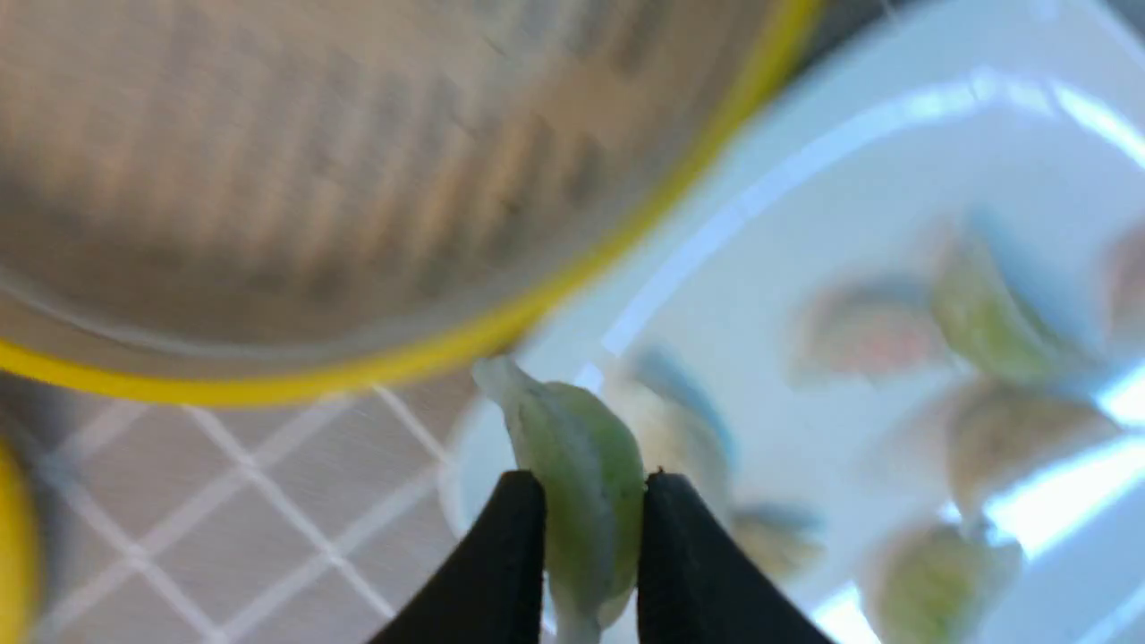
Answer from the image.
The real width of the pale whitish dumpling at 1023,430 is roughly 26 millimeters.
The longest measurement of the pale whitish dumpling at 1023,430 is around 41 millimeters.
